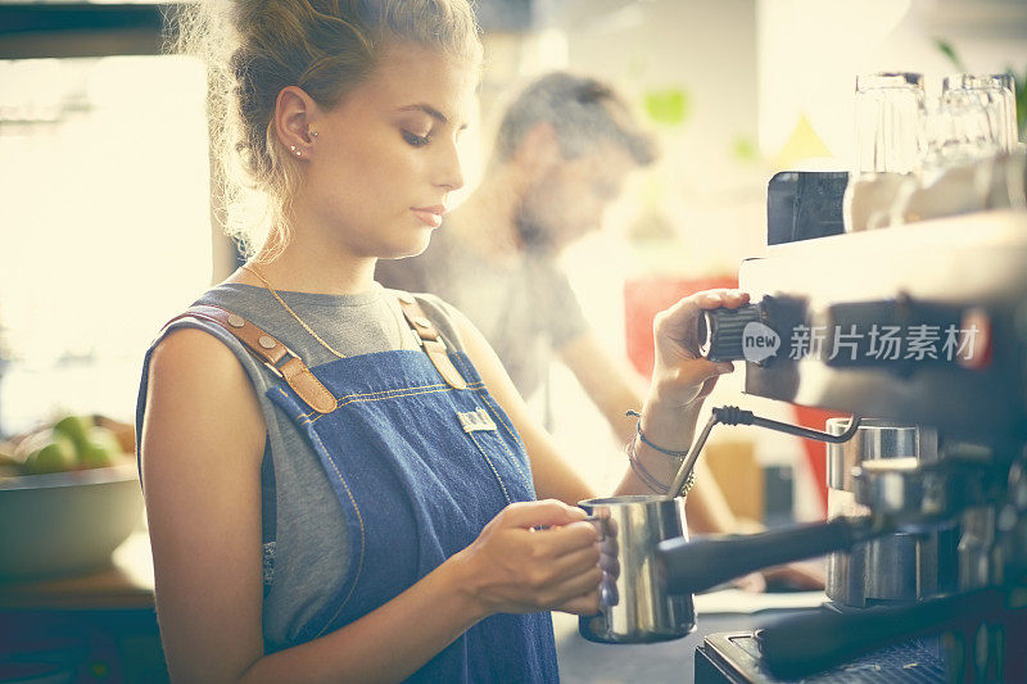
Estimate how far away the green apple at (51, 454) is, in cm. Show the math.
Opposite edges: (24, 463), (78, 463)
Physical size: about 7.8 cm
Apparent size = 78 - 24 = 54 px
Focal length: about 900 px
Distance = focal length * physical size / apparent size = 900 * 7.8 / 54 = 130.0 cm
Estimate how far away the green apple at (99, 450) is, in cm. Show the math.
Opposite edges: (80, 455), (124, 455)
Physical size: about 6.5 cm
Apparent size = 124 - 80 = 44 px
Distance = focal length * physical size / apparent size = 900 * 6.5 / 44 = 133.0 cm
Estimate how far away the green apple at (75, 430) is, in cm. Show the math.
Opposite edges: (56, 422), (85, 441)
Physical size: about 5.4 cm
Apparent size = sqrt((85 - 56)^2 + (441 - 422)^2) = 35 px
Distance = focal length * physical size / apparent size = 900 * 5.4 / 35 = 138.9 cm
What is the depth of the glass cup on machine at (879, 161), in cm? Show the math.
Opposite edges: (887, 72), (872, 229)
Physical size: about 13.6 cm
Apparent size = sqrt((887 - 872)^2 + (229 - 72)^2) = 158 px
Distance = focal length * physical size / apparent size = 900 * 13.6 / 158 = 77.5 cm
